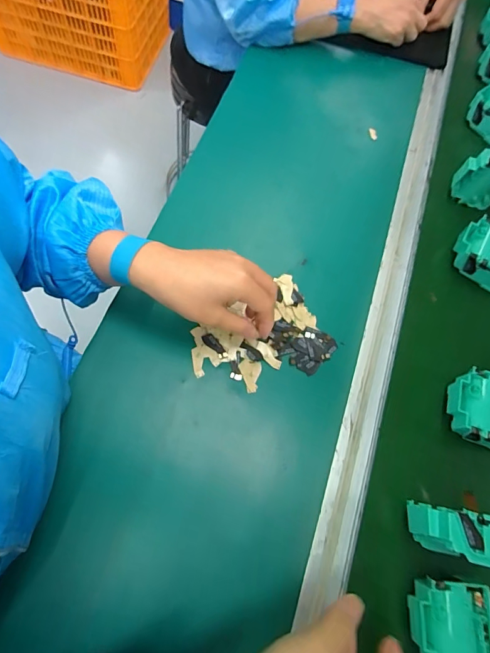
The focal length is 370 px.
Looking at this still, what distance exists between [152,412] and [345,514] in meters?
0.520

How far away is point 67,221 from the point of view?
1.082 ft

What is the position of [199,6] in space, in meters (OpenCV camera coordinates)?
(-0.092, -0.628, 0.715)

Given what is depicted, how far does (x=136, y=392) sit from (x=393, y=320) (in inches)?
22.93

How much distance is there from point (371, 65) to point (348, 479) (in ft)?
2.240

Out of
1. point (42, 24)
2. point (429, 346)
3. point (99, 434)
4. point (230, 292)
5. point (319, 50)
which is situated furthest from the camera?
point (42, 24)

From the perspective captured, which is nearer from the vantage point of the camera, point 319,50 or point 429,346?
point 429,346

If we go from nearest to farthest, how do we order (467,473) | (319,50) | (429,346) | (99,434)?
1. (467,473)
2. (429,346)
3. (319,50)
4. (99,434)

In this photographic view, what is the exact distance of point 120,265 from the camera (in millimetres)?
332

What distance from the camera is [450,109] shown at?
2.276ft

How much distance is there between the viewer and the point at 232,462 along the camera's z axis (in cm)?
73.7

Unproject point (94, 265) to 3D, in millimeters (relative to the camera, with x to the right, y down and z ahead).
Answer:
(-147, -59, 344)

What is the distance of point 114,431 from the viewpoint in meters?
0.754

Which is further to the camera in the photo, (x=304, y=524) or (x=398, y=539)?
(x=304, y=524)

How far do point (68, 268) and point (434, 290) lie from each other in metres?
0.452

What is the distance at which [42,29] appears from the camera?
4.455 ft

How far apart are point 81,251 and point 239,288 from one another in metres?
0.153

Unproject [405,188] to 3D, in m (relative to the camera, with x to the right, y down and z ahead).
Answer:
(0.233, -0.203, 0.563)

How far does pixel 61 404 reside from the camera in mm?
300

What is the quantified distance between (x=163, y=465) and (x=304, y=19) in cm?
81.6

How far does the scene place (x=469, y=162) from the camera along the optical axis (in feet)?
1.762

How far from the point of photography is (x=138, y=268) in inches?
12.88

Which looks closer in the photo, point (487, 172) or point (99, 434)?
point (487, 172)
